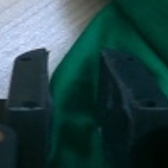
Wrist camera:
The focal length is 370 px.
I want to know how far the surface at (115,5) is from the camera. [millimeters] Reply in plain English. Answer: The camera sees the surface at (115,5) at a depth of 121 mm.
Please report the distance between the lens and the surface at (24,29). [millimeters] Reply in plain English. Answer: The surface at (24,29) has a depth from the camera of 121 mm.
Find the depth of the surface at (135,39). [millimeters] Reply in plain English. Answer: The distance from the camera to the surface at (135,39) is 111 mm.
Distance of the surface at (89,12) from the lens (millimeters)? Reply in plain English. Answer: In this image, the depth of the surface at (89,12) is roughly 127 mm.
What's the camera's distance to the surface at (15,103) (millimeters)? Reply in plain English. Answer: The estimated depth of the surface at (15,103) from the camera is 74 mm.
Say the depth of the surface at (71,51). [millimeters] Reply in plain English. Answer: From where the picture was taken, the surface at (71,51) is about 107 mm away.
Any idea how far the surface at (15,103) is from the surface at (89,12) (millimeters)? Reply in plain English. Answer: Measured point to point, the surface at (15,103) and the surface at (89,12) are 63 mm apart.
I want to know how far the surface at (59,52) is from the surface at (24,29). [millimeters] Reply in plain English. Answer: Going straight from the surface at (59,52) to the surface at (24,29) covers 15 mm.
